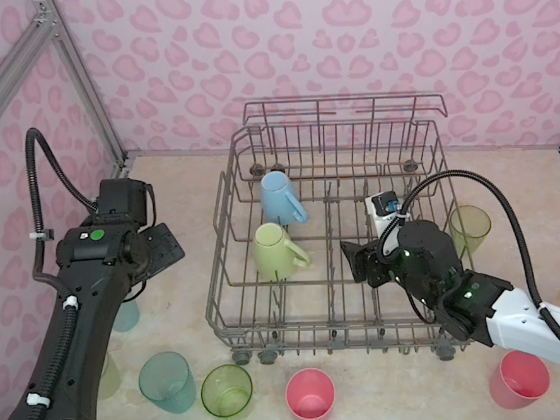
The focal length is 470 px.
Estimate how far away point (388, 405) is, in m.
0.831
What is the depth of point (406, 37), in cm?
102.1
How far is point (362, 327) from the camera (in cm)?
89.1
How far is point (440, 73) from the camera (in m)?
1.094
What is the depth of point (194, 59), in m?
1.059
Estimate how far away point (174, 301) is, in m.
0.962
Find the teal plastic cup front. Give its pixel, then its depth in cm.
(168, 381), 77.7 cm
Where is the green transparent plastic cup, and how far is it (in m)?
(227, 390), 0.845 m
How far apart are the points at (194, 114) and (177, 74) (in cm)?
11.7
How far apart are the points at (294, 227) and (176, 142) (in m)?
0.420
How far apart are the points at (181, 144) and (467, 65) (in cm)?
73.7
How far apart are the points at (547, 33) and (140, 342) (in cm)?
105.8
